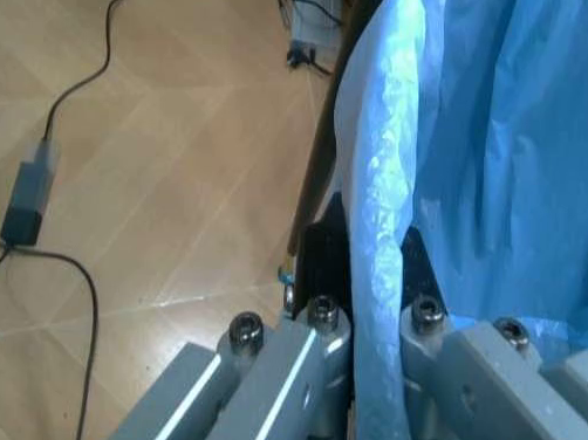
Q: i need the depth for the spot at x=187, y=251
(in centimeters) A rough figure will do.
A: About 84 centimeters.
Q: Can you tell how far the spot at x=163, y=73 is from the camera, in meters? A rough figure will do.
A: The camera is 0.96 meters from the spot at x=163, y=73.
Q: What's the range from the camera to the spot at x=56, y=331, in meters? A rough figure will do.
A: Maybe 0.77 meters.
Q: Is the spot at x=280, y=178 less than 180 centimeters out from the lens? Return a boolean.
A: true
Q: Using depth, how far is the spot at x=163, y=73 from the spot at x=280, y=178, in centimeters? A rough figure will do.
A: Roughly 36 centimeters in a straight line.
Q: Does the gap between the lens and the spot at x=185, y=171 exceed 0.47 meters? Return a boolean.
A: true
